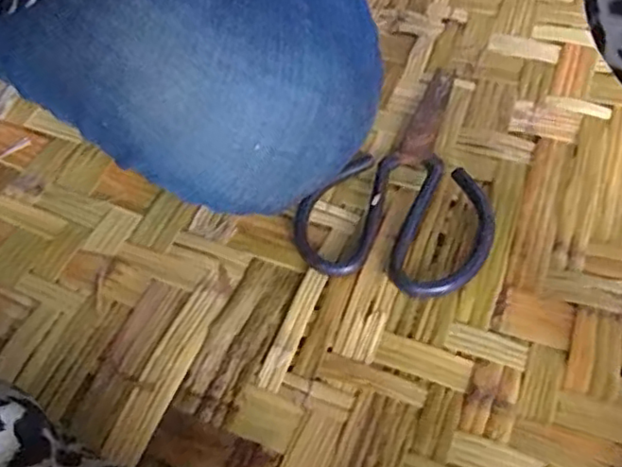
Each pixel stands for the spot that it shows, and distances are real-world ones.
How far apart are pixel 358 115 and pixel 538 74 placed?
0.19 meters

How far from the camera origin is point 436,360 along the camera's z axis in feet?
1.00

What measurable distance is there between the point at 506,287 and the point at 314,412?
0.388ft

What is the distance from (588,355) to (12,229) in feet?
1.07

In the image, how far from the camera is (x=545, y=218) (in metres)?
0.36

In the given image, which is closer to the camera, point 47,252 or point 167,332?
point 167,332

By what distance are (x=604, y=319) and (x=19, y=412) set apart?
0.890 feet

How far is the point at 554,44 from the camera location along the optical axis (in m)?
0.45

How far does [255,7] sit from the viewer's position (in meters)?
0.28

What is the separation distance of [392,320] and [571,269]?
0.10 metres

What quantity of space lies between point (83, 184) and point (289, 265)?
0.15 metres

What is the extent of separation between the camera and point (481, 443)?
0.28m

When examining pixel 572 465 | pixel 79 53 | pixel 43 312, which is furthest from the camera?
pixel 43 312

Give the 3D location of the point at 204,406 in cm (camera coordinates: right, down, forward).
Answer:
(-5.2, 8.4, 30.2)

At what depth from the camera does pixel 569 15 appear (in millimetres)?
472

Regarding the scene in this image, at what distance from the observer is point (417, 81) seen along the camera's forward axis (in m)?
0.44

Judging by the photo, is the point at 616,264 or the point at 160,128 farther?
the point at 616,264

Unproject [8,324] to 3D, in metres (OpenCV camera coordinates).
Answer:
(-0.163, 0.049, 0.336)

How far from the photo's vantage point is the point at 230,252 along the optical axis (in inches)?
14.03

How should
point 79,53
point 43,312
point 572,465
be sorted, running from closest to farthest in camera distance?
point 572,465 → point 79,53 → point 43,312

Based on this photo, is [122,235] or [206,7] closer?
[206,7]

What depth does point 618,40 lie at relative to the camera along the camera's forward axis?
0.22 metres

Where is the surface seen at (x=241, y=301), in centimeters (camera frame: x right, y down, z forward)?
(-3.7, 3.6, 33.4)
